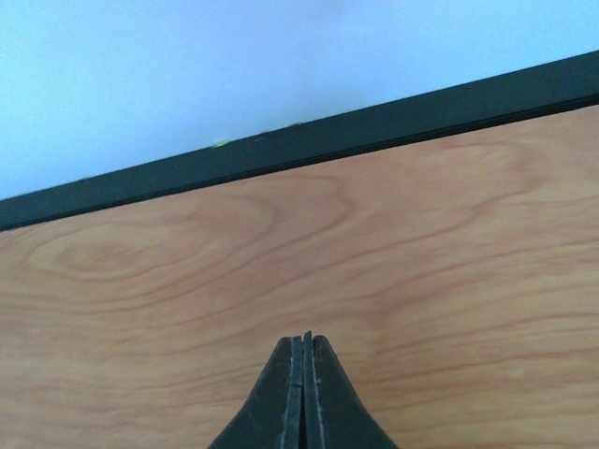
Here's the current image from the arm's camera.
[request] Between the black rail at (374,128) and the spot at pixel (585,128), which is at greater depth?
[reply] The black rail at (374,128)
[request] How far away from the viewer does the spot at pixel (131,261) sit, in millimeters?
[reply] 157 mm
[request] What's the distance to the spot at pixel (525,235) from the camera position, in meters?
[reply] 0.111 m
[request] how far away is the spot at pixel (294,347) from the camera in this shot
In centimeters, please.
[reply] 8.5 cm
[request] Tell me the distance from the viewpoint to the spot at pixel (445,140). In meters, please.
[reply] 0.131 m
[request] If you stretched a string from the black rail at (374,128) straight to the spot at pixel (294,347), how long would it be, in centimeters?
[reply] 9.9 cm
